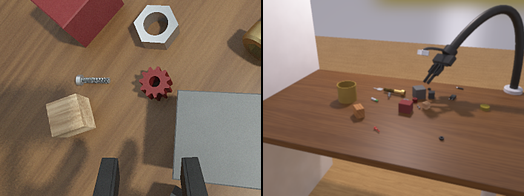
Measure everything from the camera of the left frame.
Q1. Before grasping the nut, what lateral and vertical alignment move is needed? No need to be exact.
A1. In the plane normal to the approach direction, the tool must move to align with the nut by 1 cm to the right and 3 cm up.

Q2. Estimate the distance between the camera and the gear. No need to be exact.
A2. The picture puts the gear at a depth of 21 cm.

Q3. How far do the arm's fingertips sit from the cube at (x=70, y=116)? No need to be exact.
A3. From the end effector fingertips to the cube at (x=70, y=116) it is 10 cm.

Q4. What advance is still needed to bring the fingertips level with the bolt at (x=84, y=79)? No need to be exact.
A4. The along-axis distance from the fingertips to the bolt at (x=84, y=79) works out to 11 cm.

Q5. am I lined up on the bolt at (x=84, y=79) to within 4 cm
Yes or no?
A5. No

